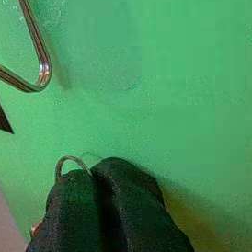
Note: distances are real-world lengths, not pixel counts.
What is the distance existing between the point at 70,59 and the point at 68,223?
0.145 feet

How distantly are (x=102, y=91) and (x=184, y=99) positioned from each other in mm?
23

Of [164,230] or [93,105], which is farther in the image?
[93,105]

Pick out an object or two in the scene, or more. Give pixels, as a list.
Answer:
- small clear-backed metal hook [24, 49]

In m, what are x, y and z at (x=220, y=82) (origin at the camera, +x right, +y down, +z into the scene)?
(0.017, -0.008, 0.071)

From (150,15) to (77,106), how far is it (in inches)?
1.47

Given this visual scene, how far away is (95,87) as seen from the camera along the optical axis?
9.4 cm

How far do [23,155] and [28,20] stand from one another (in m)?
0.067

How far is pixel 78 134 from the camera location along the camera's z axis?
4.28 inches

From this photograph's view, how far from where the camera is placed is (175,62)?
75mm

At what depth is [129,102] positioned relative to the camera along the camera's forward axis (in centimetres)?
8.8

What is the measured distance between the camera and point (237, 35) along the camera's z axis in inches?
2.58

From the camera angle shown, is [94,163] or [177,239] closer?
[177,239]

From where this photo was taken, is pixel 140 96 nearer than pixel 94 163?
Yes

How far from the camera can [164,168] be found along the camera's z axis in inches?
3.59

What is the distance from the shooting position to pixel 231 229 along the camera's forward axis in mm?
87

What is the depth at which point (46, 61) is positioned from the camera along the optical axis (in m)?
0.097

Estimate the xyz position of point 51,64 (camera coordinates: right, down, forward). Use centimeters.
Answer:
(-2.0, -1.6, 9.9)
